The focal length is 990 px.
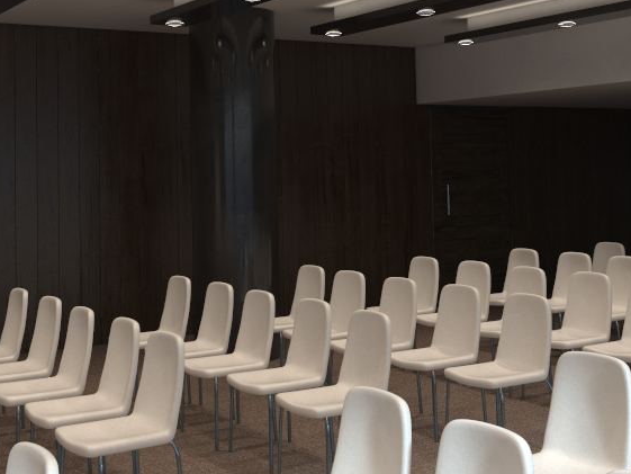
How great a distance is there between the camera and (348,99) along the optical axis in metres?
11.4

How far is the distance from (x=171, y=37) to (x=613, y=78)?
4.45 m

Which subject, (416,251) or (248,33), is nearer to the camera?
(248,33)

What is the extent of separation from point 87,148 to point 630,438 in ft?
22.5

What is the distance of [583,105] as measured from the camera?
512 inches

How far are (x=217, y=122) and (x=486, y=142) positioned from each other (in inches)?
198

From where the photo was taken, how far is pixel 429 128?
12.1m

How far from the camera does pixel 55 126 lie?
950 centimetres

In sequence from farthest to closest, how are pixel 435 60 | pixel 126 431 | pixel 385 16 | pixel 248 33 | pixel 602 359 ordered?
pixel 435 60 → pixel 248 33 → pixel 385 16 → pixel 126 431 → pixel 602 359

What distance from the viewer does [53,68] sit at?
9.45 m

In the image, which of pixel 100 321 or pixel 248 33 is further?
pixel 100 321

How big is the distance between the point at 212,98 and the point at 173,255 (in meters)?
2.21

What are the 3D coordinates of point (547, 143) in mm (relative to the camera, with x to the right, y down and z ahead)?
(3075, -1252, 13223)

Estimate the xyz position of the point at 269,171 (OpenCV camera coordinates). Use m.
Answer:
(-0.42, -0.59, 8.86)

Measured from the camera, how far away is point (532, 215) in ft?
43.0

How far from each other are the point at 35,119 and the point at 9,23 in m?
0.96

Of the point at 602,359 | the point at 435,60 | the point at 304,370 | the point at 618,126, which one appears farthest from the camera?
the point at 618,126

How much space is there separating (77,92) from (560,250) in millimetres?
6976

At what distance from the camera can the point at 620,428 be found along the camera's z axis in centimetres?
409

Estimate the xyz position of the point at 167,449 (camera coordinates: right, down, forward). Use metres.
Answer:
(-0.91, 1.28, 6.17)

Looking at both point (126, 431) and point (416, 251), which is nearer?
point (126, 431)

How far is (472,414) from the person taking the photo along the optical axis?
6.96m

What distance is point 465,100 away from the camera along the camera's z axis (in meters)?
11.6
